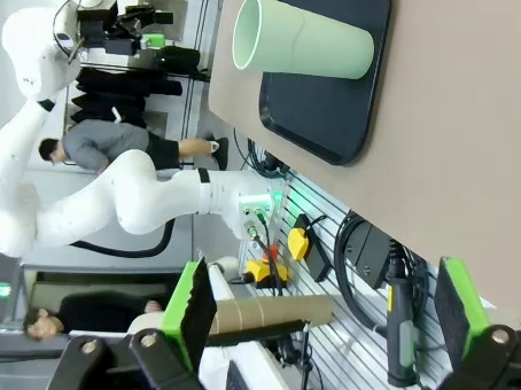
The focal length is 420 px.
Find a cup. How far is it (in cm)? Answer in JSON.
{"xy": [280, 37], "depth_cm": 43.1}
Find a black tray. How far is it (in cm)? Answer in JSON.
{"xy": [320, 112], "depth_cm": 61.1}
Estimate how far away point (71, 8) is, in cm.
59.2
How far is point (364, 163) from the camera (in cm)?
51.7
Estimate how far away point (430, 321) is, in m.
0.583
